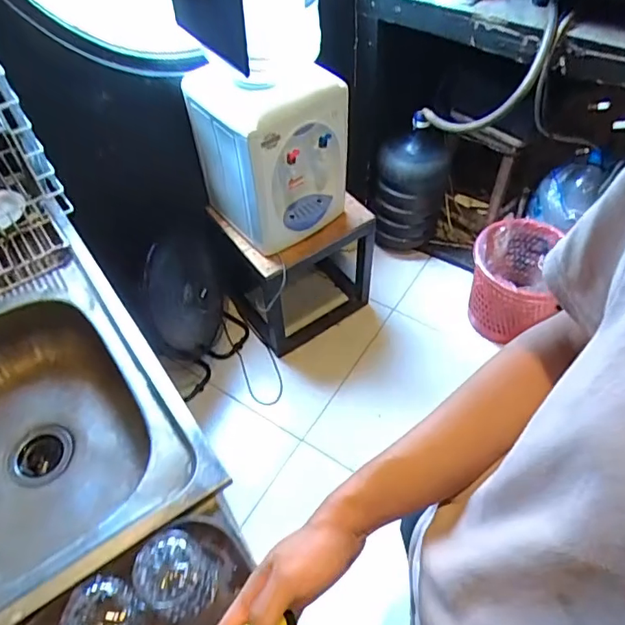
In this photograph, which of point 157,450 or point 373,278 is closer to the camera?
point 157,450

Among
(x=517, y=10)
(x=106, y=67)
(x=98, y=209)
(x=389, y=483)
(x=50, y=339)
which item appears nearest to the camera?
(x=389, y=483)

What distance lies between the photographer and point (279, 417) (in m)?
1.587

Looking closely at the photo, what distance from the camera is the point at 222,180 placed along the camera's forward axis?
4.422ft

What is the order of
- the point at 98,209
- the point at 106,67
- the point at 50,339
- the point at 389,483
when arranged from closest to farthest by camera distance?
the point at 389,483, the point at 50,339, the point at 106,67, the point at 98,209

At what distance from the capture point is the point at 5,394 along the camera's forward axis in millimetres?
963

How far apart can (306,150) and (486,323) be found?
809 mm

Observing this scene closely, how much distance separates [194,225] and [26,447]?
0.894 metres

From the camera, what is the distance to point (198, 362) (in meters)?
1.680

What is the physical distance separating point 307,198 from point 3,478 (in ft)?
3.087

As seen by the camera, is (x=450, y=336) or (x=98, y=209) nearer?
(x=98, y=209)

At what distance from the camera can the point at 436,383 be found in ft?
5.228

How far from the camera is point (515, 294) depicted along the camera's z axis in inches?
59.22

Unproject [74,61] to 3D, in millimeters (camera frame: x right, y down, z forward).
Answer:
(-529, -557, 1138)

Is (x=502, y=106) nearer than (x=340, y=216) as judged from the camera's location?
Yes

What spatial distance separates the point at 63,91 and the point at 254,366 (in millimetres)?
951

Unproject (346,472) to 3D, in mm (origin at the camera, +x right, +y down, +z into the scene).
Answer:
(96, 452, 1450)

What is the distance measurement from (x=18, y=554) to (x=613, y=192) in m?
0.921

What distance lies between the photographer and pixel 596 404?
236 millimetres

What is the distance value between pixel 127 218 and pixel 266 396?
704mm

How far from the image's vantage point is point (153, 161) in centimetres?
142.2

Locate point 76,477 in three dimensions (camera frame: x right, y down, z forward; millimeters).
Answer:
(-414, 289, 898)

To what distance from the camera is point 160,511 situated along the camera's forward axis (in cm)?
71.2
